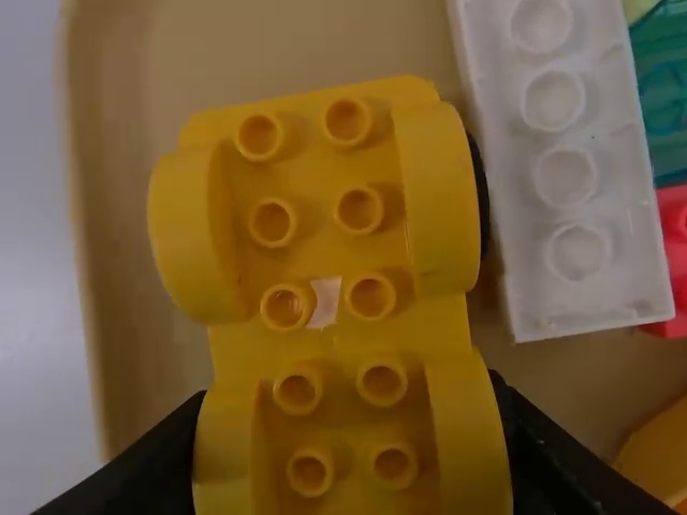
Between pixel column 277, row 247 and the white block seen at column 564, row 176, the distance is sixty millimetres.
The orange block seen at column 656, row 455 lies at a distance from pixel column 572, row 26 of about ninety millimetres.
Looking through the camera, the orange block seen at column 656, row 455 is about eighty-six millimetres away.
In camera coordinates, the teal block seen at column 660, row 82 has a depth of eighty-seven millimetres.
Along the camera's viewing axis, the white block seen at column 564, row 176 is eighty-five millimetres out.
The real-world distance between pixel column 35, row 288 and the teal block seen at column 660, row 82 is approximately one hundred fifty-eight millimetres.
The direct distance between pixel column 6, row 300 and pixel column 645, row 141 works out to one hundred fifty-nine millimetres.
